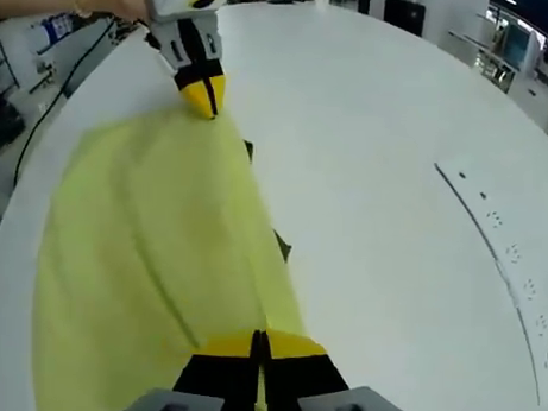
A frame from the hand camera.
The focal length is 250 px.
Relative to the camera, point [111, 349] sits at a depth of 5 inches.
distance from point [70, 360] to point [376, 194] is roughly 11 inches
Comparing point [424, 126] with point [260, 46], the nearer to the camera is point [424, 126].
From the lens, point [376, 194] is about 8 inches away.
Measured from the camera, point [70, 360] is 4 inches away.
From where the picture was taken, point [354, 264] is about 7 inches away.
